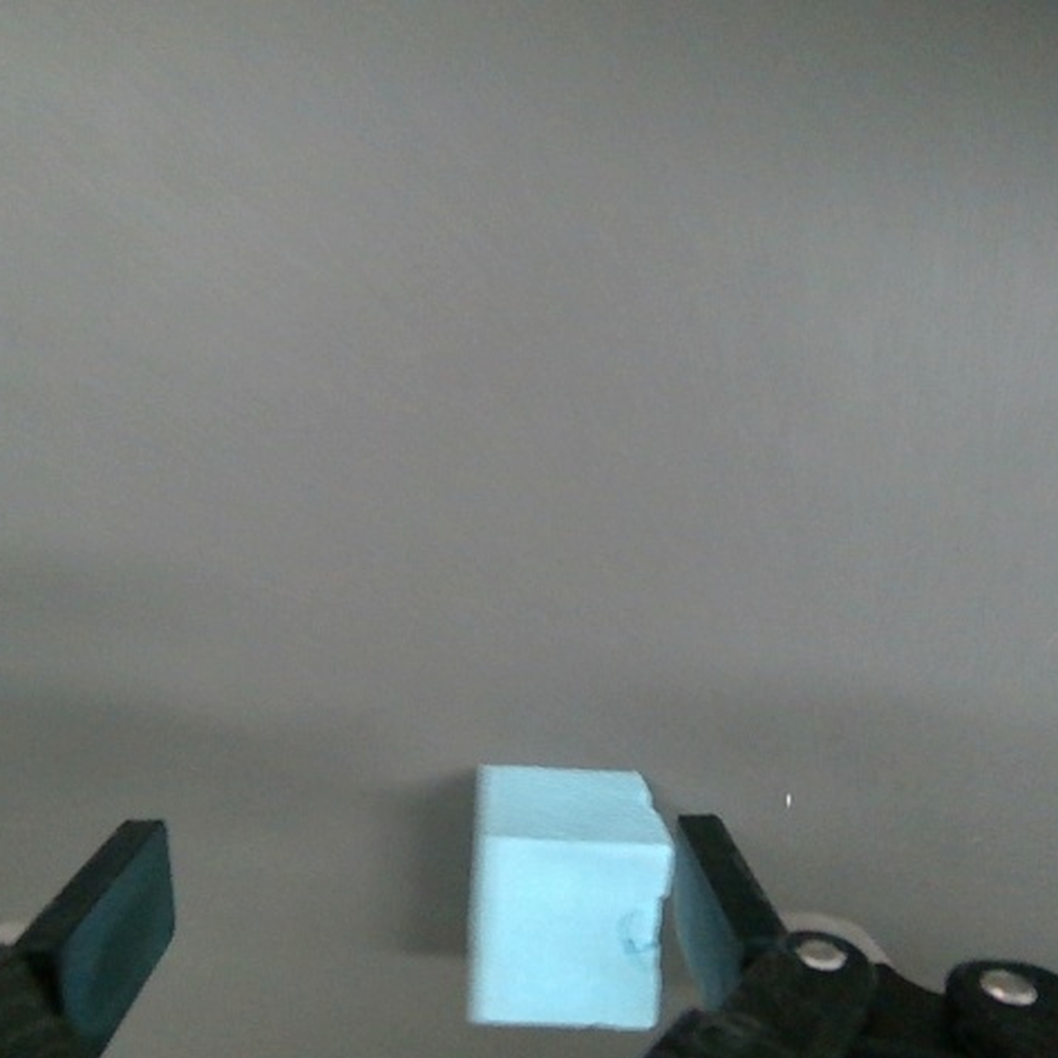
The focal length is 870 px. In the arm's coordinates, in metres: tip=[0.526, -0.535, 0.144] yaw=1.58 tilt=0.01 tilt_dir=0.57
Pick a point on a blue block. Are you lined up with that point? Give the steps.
Blue block: pixel (569, 895)
Where the gripper would land: (452, 678)
Offset right in the image ≈ 0.036 m
Offset up in the image ≈ -0.052 m
Image right, in the arm's axes = (cos(yaw), sin(yaw)) = (cos(1.58), sin(1.58)) = (-0.009, 1.000)
Image up, in the arm's axes = (-sin(yaw), cos(yaw)) = (-1.000, -0.009)
Move = offset right * image right + offset up * image up = 0.036 * (-0.009, 1.000) + (-0.052) * (-1.000, -0.009) = (0.052, 0.036) m
New position = tip + move = (0.526, -0.535) + (0.052, 0.036) = (0.578, -0.499) m
Length of the move = sqrt(0.052^2 + 0.036^2) = 0.063 m
Lined up (within 0.02 m)? 0.063 >= 0.02, so no
